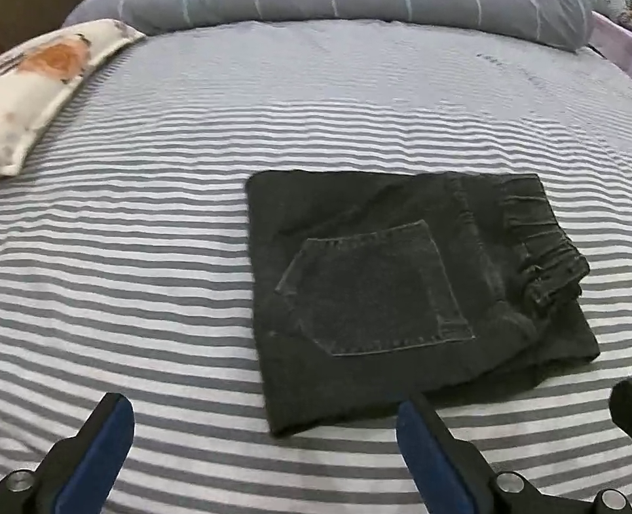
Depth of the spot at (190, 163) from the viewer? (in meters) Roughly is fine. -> It's 0.46 m away.
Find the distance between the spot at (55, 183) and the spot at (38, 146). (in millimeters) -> I'd say 157 mm.
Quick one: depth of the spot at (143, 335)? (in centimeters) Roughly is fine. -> Close to 30 cm.
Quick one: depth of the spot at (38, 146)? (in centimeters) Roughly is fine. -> About 53 cm.
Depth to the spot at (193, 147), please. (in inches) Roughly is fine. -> 19 in or so.
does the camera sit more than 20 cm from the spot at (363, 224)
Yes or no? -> yes
